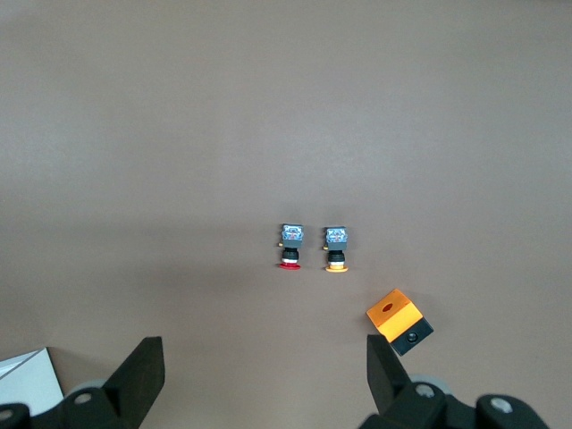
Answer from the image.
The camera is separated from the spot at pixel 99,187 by 60.4 cm.
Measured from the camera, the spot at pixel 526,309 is 64.1 cm away.
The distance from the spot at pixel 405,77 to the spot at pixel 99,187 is 56.6 cm.
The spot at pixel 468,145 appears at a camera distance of 60.9 cm.
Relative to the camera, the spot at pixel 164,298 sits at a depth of 62.4 cm.
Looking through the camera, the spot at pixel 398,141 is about 60.6 cm away.
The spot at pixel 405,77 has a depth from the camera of 59.5 cm.
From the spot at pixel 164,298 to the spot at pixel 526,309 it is 67.0 cm.
